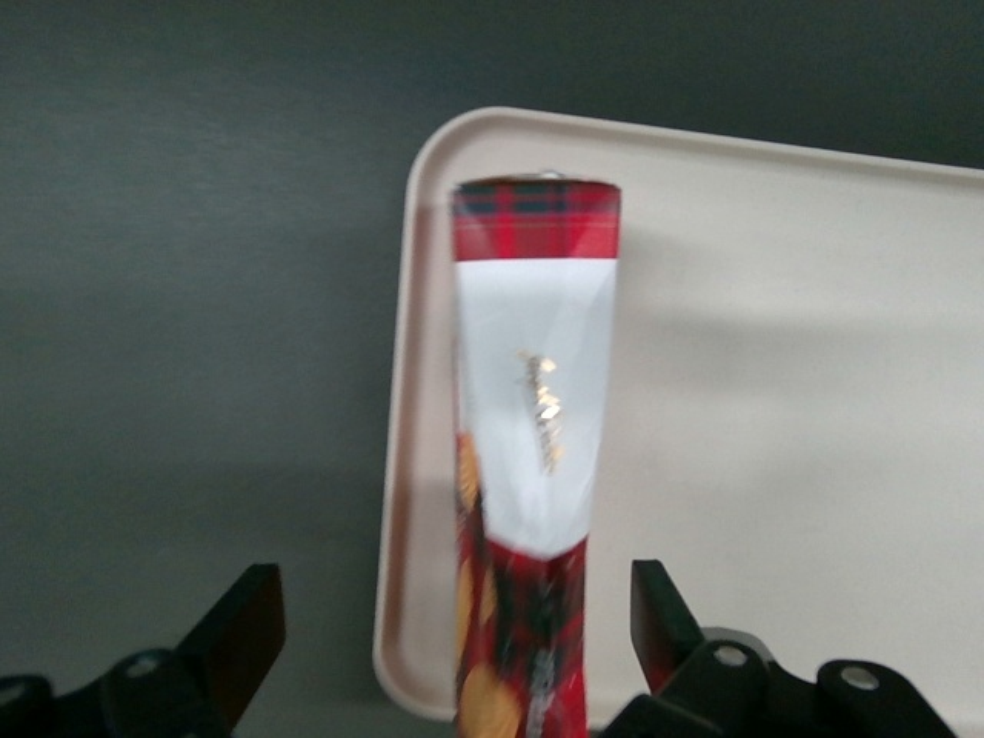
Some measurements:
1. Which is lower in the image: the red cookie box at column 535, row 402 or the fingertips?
the fingertips
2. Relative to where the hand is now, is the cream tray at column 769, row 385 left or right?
right
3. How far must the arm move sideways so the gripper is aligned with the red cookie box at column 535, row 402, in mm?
right: 22 millimetres
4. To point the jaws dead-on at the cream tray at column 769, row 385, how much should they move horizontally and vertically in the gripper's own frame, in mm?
right: 133 millimetres, up: 32 millimetres
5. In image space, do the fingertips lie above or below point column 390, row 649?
above
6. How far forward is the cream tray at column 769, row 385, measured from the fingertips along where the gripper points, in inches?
4.1 inches
